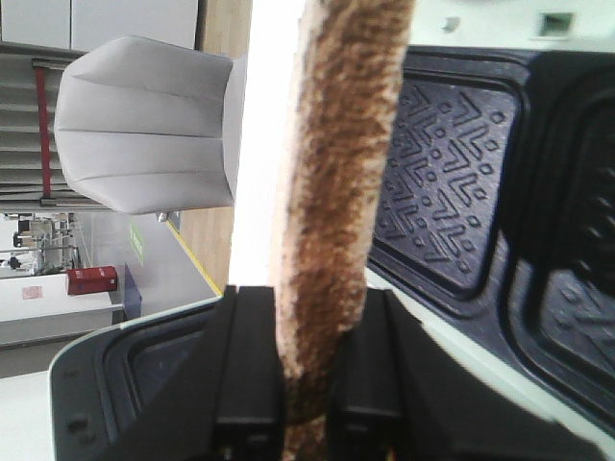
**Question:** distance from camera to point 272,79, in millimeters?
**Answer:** The depth is 534 mm.

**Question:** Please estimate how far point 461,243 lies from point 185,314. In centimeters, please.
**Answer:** Close to 16.4 cm.

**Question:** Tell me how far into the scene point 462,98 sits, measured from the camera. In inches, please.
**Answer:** Maybe 9.3 in.

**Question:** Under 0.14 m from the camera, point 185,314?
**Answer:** No

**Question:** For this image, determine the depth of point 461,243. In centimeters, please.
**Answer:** I'd estimate 24.1 cm.

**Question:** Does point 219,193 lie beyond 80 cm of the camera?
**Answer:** Yes

